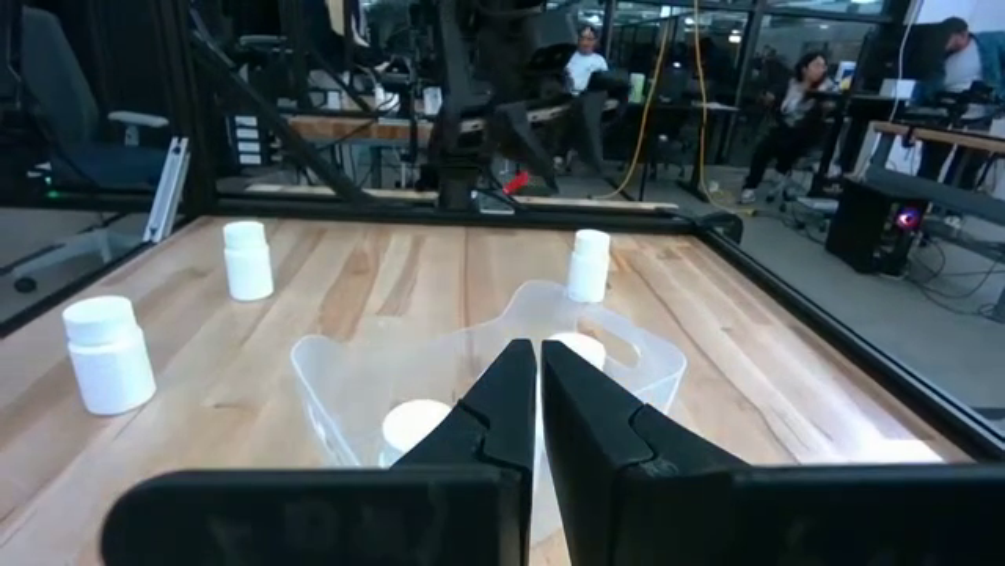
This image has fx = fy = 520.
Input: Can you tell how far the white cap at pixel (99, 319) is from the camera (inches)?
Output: 12.5
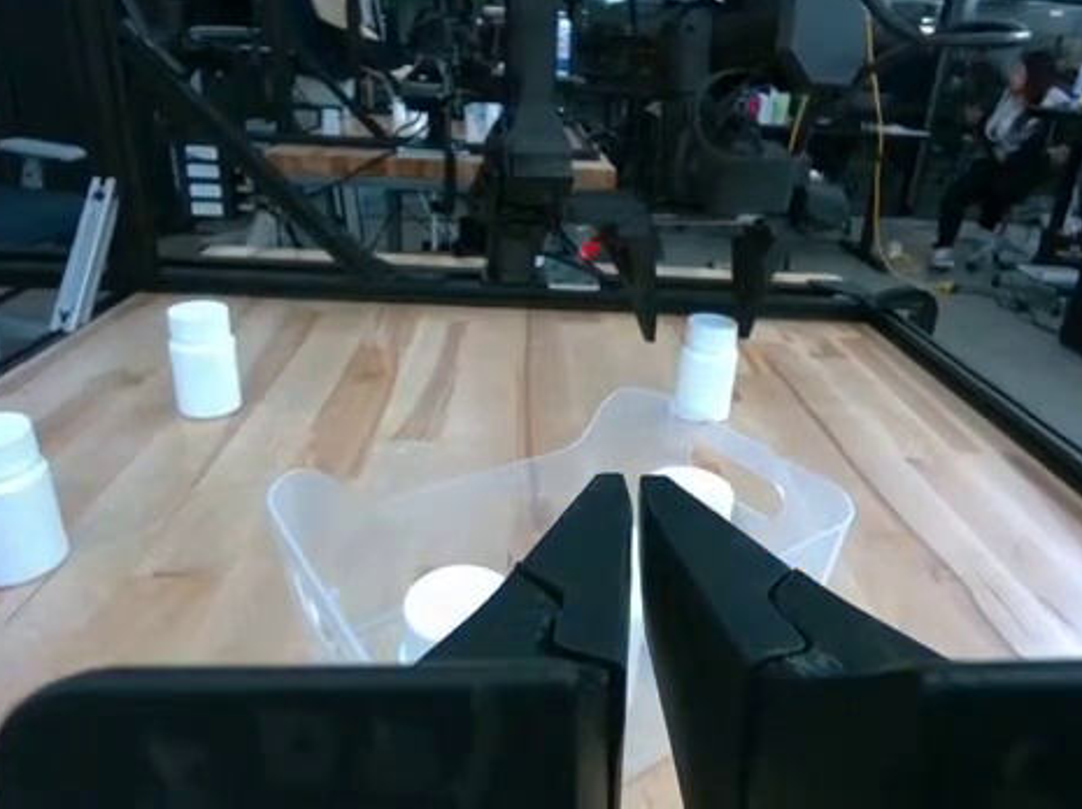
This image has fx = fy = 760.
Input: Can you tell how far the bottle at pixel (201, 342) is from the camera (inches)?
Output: 19.1
